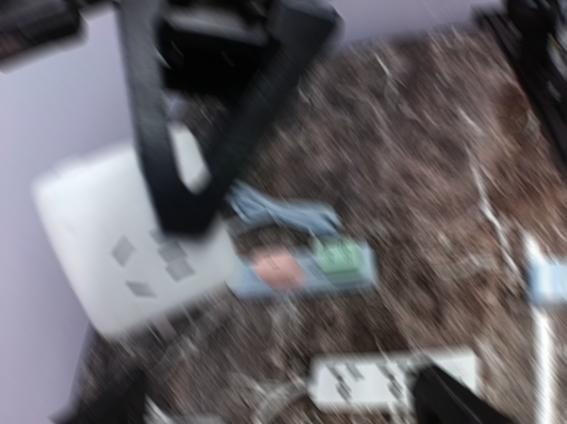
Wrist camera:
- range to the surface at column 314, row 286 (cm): 36.9
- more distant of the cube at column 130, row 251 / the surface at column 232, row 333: surface at column 232, row 333
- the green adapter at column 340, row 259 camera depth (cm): 32.1
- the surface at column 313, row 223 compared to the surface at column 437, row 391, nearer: surface at column 437, row 391
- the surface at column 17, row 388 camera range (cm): 36.8
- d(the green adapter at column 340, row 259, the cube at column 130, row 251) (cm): 25.1
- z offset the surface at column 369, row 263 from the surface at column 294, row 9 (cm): 27.1
